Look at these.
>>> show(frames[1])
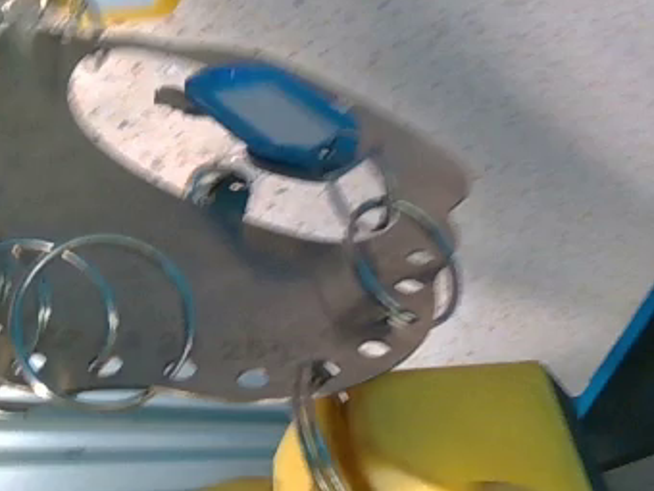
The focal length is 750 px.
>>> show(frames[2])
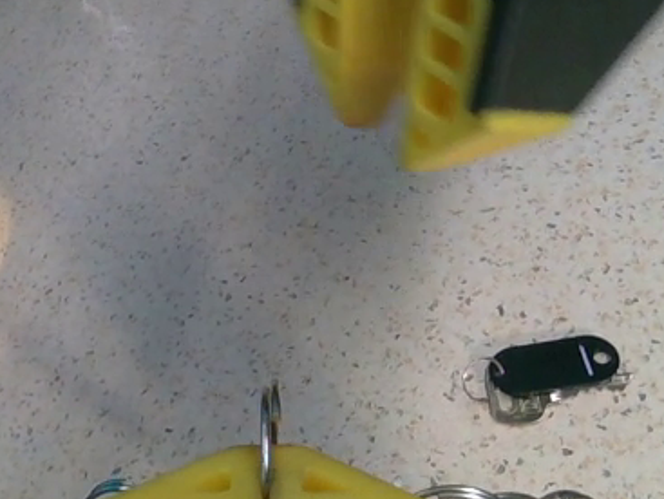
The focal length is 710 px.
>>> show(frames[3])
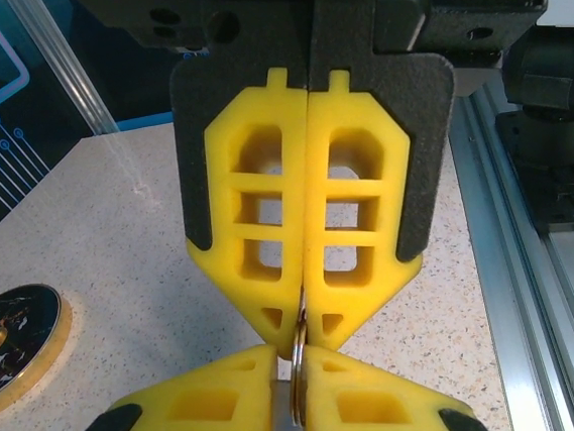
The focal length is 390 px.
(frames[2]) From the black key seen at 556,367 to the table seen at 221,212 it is 7 in.
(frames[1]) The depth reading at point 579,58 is 17 in.
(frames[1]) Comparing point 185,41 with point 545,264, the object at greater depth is point 545,264.
